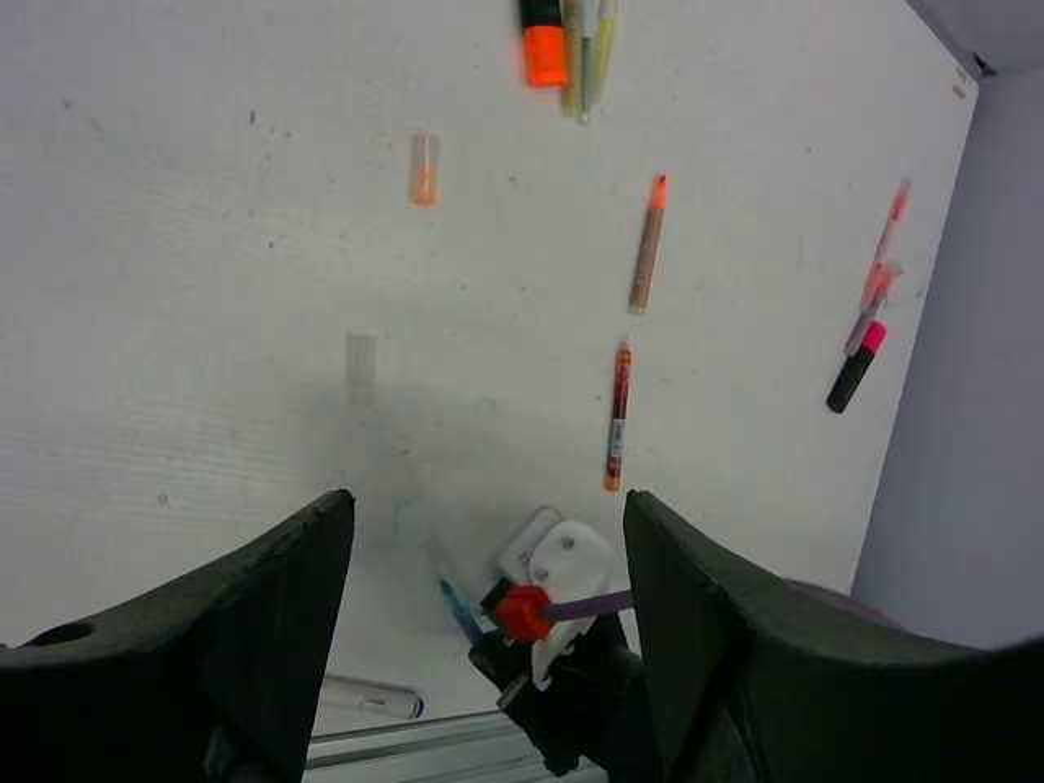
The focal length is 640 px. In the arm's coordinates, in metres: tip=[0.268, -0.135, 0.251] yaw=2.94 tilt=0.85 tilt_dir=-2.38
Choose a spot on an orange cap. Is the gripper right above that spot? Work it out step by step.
Orange cap: pixel (545, 41)
Going straight down, the gripper lands at: (268, 372)
Gap right in the image ≈ 0.169 m
Gap up in the image ≈ 0.198 m
Image right, in the arm's axes = (cos(yaw), sin(yaw)) = (cos(2.94), sin(2.94)) = (-0.980, 0.200)
Image up, in the arm's axes = (-sin(yaw), cos(yaw)) = (-0.200, -0.980)
Move = gap right · image right + gap up · image up = 0.169 · (-0.980, 0.200) + 0.198 · (-0.200, -0.980) = (-0.205, -0.160) m
Goal = tip + move = (0.268, -0.135) + (-0.205, -0.160) = (0.063, -0.295) m
Distance to move = √((-0.205)² + (-0.160)²) = 0.260 m
Lined up (within 0.02 m)? 0.260 ≥ 0.02, so no
